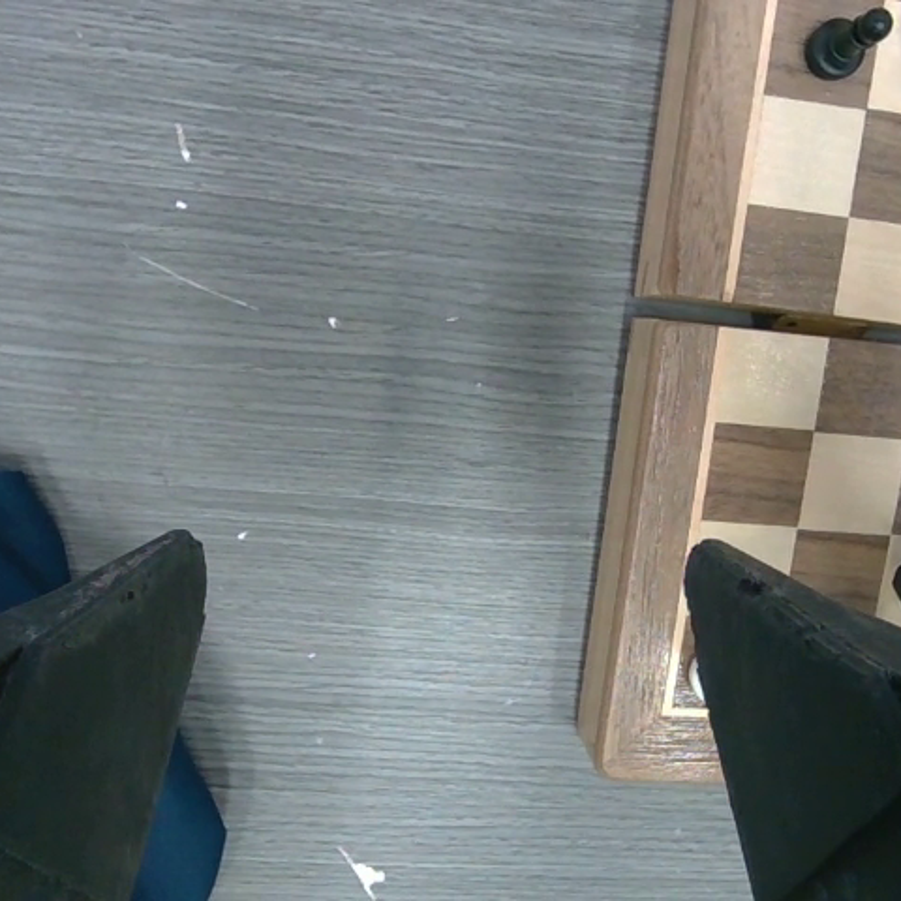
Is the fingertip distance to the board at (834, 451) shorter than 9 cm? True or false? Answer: false
